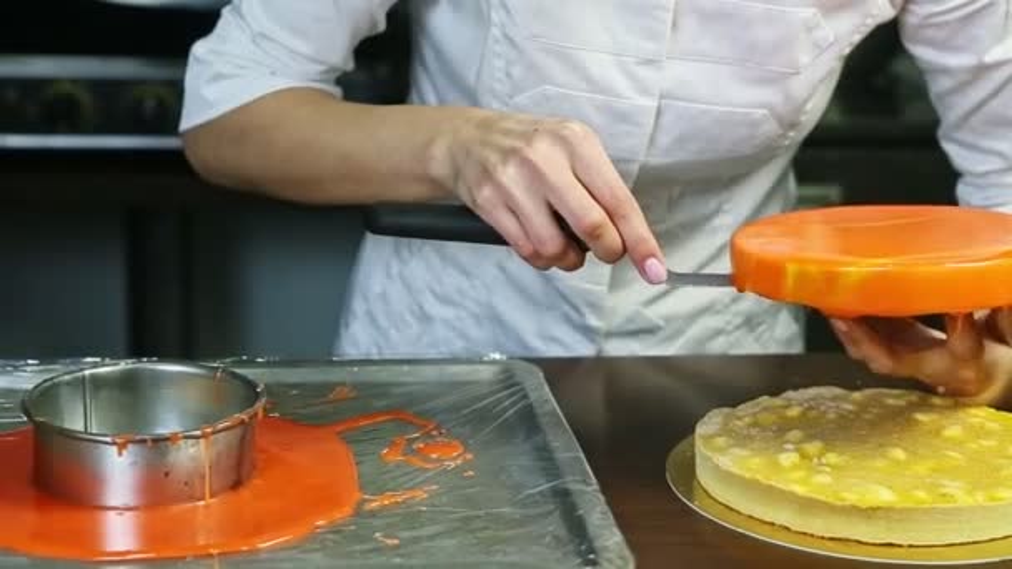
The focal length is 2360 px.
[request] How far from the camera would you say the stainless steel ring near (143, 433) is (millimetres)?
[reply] 1609 mm
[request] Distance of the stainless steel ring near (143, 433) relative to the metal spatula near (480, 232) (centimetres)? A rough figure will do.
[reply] 29 cm
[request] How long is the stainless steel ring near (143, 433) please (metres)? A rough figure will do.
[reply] 0.14 m
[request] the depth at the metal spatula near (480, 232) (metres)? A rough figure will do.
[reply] 1.71 m
